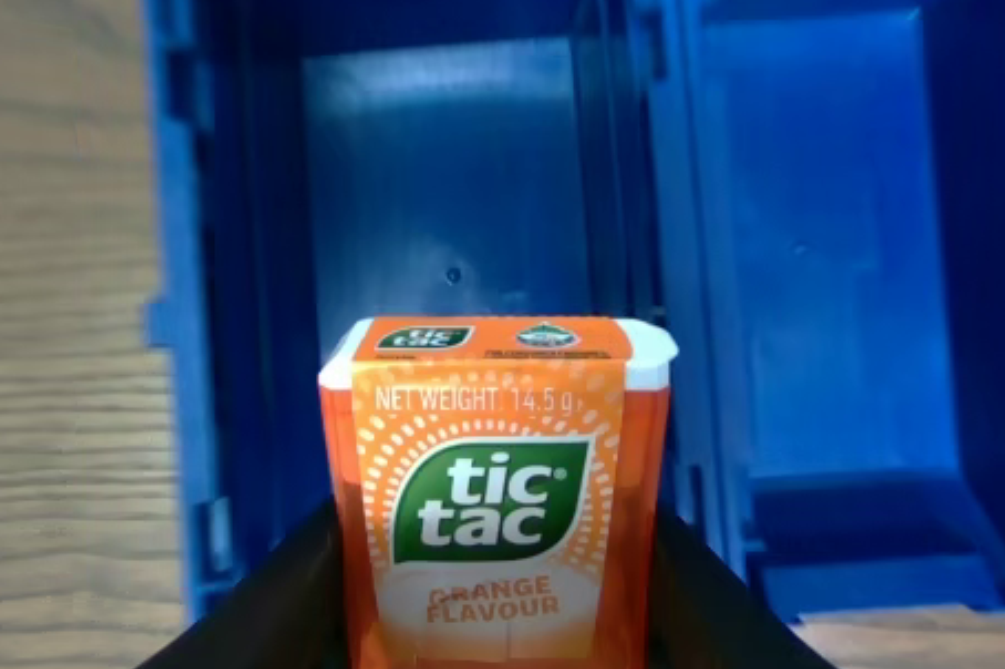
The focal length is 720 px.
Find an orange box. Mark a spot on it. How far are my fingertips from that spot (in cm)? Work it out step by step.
Where the fingertips would meet: pixel (484, 544), depth ≈ 9.6 cm
Orange box: pixel (494, 413), depth ≈ 7.6 cm
Forward = object depth - fingertip depth = 7.6 - 9.6 = -2.0 cm
Right of the fingertips ≈ 0.1 cm
Down from the fingertips ≈ -2.1 cm
Distance = sqrt(forward^2 + right^2 + down^2) = sqrt((-2.0)^2 + 0.1^2 + (-2.1)^2) = 2.9 cm
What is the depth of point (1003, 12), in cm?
17.6
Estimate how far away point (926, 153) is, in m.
0.212
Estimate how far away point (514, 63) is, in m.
0.216
